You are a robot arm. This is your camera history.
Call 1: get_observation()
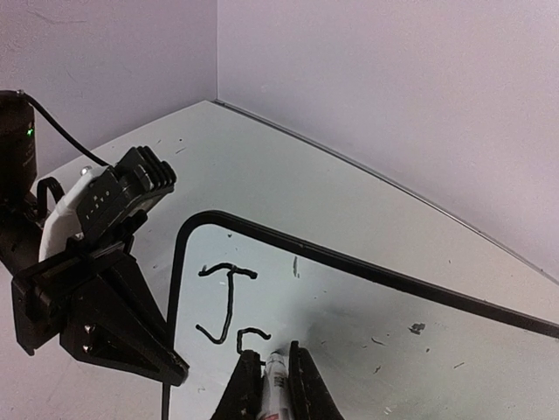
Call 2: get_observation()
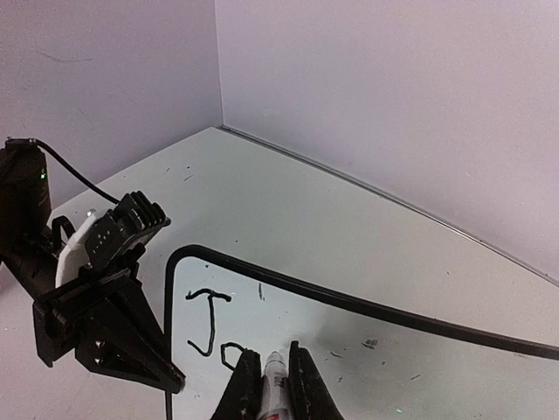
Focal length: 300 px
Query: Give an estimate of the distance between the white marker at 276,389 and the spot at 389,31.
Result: Just about 508 millimeters.
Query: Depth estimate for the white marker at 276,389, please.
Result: 69 millimeters or so.
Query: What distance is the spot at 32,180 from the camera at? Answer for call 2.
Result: 165 millimeters, roughly.
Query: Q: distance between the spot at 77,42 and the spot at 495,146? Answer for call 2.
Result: Estimated: 748 millimeters.
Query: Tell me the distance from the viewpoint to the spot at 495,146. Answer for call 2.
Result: That's 373 millimeters.
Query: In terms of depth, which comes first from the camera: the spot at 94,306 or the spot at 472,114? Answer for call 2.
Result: The spot at 94,306 is nearer the lens.
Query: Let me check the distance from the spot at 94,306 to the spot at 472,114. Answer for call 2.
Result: It's about 519 millimeters.
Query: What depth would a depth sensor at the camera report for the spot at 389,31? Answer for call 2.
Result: It's about 401 millimeters away.
